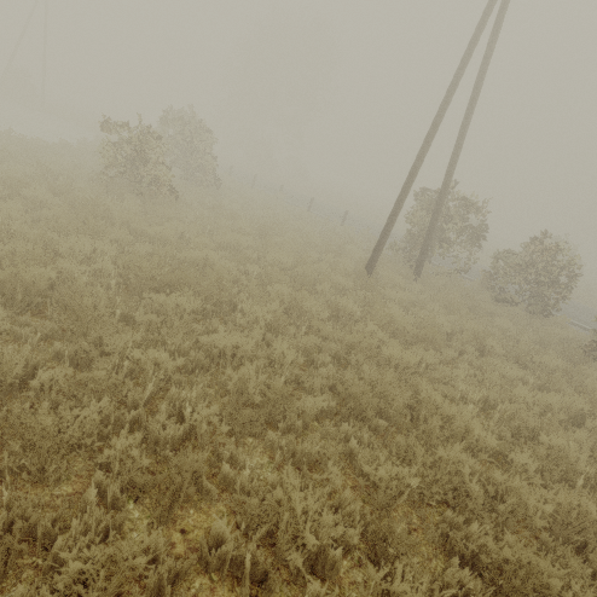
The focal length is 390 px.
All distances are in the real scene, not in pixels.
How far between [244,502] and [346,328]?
4.85 meters

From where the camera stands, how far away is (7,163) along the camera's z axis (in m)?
11.3

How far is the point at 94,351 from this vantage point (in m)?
4.66

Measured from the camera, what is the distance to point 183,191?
15432 mm

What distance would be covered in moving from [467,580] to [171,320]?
476 cm

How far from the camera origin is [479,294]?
14.5 meters

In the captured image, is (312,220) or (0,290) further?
(312,220)

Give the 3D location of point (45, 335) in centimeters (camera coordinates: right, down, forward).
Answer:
(-330, 47, 495)

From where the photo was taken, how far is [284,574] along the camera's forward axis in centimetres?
323

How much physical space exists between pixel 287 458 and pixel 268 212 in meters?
13.3

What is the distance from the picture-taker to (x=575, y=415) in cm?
747

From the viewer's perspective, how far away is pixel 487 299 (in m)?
13.8

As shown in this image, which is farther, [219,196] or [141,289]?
[219,196]

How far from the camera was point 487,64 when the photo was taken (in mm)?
11337

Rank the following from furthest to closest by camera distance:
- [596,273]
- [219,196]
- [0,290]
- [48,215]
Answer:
[596,273] > [219,196] > [48,215] > [0,290]

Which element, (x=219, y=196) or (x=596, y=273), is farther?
(x=596, y=273)

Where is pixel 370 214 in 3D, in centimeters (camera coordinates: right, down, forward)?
(597, -711, 3223)

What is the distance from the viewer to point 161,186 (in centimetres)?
1255

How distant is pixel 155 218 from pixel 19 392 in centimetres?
716

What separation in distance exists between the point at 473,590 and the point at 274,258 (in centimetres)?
844

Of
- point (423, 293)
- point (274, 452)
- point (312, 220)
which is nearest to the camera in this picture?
point (274, 452)
